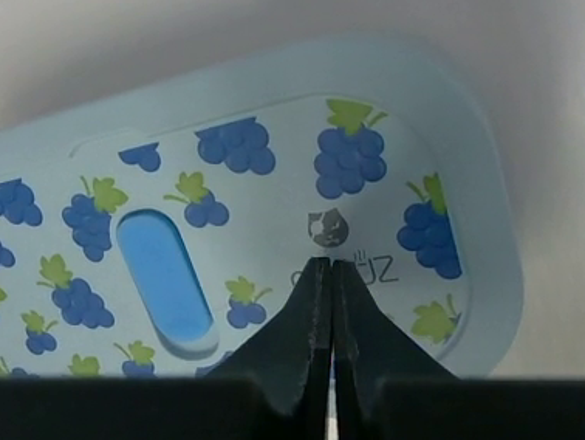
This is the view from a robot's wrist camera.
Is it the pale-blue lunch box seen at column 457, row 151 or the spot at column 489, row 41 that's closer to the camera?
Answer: The nearer one is the pale-blue lunch box seen at column 457, row 151.
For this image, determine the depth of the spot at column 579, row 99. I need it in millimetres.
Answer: Close to 167 mm.
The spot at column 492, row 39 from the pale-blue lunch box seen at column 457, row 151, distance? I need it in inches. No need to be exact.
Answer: About 2 in, straight-line.
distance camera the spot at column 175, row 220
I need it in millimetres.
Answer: About 164 mm.
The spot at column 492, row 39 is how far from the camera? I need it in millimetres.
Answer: It's about 168 mm away.
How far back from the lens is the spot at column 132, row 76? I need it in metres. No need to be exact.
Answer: It's 0.21 m away.
